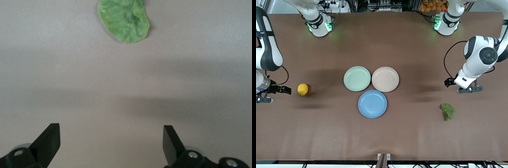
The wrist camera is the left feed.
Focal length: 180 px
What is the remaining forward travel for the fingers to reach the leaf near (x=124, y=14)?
5.7 inches
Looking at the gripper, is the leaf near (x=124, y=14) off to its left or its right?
right
